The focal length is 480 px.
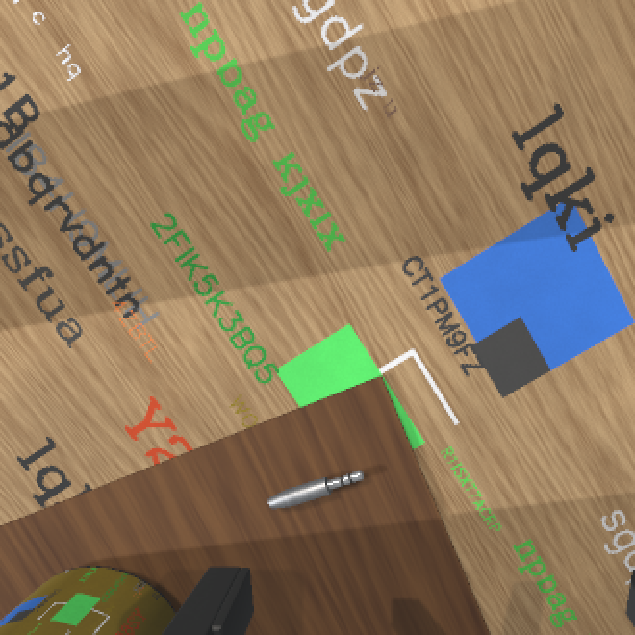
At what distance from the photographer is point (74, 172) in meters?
0.190

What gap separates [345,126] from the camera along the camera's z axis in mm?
171

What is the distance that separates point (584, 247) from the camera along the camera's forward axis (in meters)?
0.159

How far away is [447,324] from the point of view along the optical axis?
0.170 meters

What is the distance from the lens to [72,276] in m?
0.194

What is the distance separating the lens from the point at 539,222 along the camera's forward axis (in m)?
0.161

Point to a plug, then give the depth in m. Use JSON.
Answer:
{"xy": [310, 489], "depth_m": 0.176}
